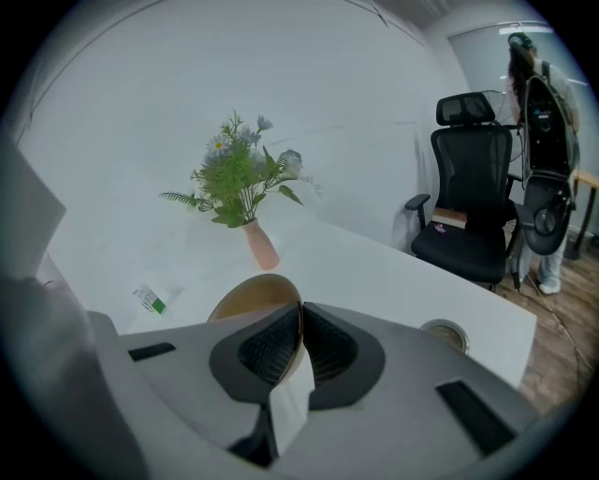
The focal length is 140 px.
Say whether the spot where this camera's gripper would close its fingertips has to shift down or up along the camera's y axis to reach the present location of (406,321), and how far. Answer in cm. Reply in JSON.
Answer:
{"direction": "down", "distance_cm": 5.6}

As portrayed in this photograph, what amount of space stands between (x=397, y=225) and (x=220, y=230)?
0.920m

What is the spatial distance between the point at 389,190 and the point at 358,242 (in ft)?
1.764

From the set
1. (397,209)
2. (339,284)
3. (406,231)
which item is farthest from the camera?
(406,231)

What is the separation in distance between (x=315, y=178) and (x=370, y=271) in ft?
1.263

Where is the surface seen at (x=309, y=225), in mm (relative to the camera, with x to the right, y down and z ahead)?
(27, -39, 521)

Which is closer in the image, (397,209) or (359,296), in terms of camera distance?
(359,296)

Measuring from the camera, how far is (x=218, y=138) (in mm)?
172

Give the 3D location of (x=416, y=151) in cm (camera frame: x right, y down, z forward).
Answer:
(74.3, -55.3, 69.2)

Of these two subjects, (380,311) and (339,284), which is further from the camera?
(339,284)

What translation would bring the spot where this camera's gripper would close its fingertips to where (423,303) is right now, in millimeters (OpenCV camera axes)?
(174, 40, 42)

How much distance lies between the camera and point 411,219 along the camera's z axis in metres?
0.829

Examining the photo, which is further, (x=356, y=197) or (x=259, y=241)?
(x=356, y=197)

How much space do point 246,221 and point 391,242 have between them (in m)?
0.836

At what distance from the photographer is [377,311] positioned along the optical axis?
0.561 feet

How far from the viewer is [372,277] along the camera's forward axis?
0.742 feet

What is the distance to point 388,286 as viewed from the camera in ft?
0.649

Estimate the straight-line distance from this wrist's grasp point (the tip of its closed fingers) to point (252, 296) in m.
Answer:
0.057

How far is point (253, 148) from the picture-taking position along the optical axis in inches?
7.57

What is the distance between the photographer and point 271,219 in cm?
47.9

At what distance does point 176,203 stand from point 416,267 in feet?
2.043

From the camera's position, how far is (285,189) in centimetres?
25.3

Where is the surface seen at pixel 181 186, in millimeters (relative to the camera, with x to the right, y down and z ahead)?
(-367, -151, 338)

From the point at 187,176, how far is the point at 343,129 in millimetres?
585

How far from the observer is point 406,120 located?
0.600m

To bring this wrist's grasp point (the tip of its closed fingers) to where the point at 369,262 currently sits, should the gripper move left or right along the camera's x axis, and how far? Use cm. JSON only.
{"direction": "right", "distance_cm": 14.0}

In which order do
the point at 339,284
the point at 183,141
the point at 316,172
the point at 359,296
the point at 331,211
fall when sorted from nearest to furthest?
the point at 359,296 < the point at 339,284 < the point at 183,141 < the point at 316,172 < the point at 331,211
